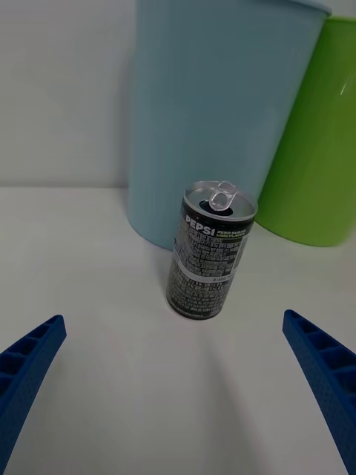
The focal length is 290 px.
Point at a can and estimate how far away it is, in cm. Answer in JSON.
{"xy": [210, 257], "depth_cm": 20.1}
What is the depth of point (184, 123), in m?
0.239
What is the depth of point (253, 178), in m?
0.276
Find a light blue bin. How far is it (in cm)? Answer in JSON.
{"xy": [214, 111], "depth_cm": 22.9}
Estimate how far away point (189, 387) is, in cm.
19.2
